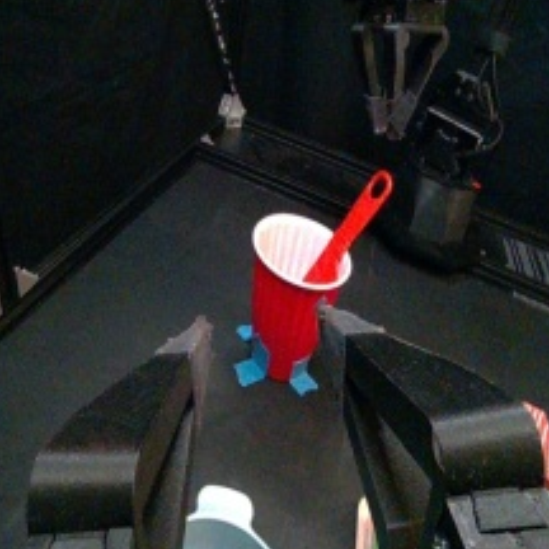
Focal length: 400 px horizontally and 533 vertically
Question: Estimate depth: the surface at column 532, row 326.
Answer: approx. 58.9 centimeters

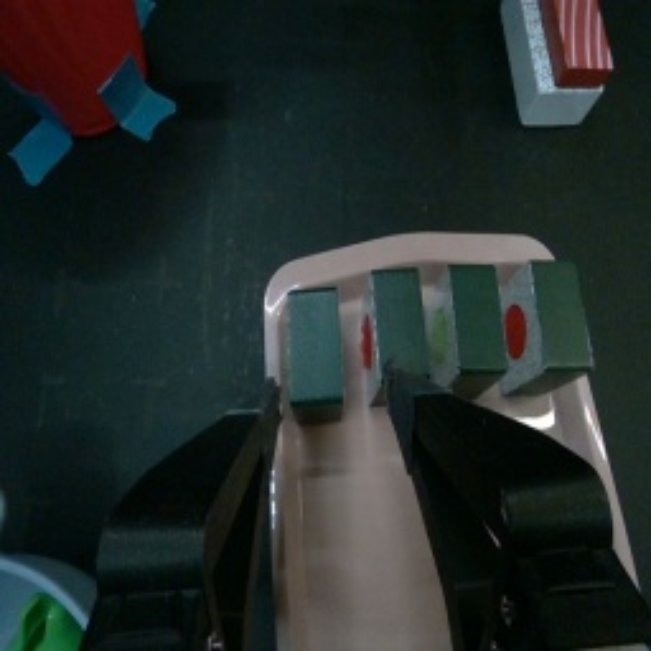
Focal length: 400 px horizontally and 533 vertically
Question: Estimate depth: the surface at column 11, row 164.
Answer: approx. 21.5 centimeters

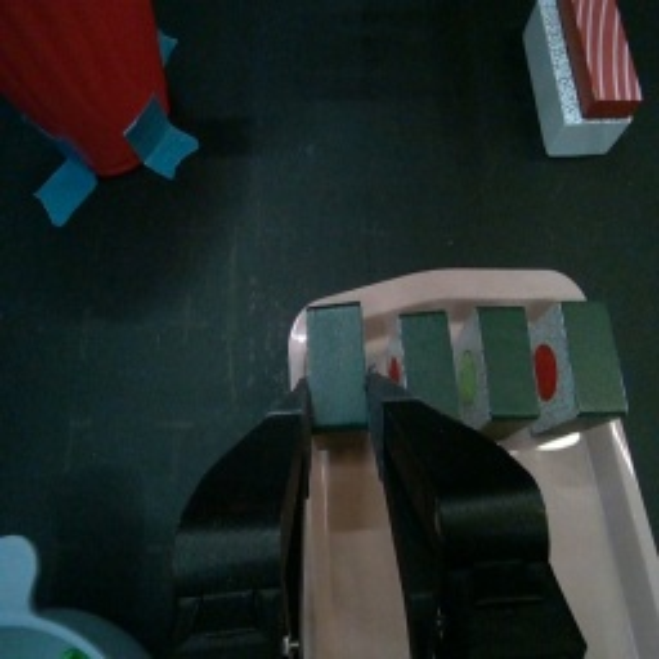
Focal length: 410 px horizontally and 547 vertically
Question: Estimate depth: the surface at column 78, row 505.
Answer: approx. 18.1 centimeters

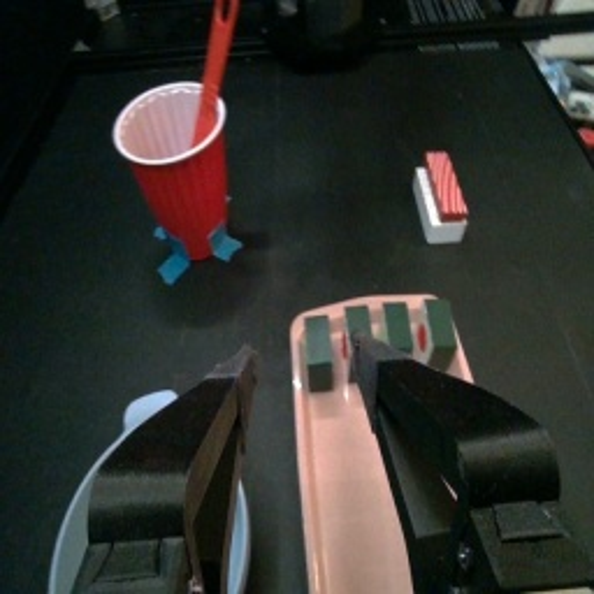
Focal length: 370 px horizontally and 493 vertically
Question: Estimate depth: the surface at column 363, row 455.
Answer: approx. 28.6 centimeters

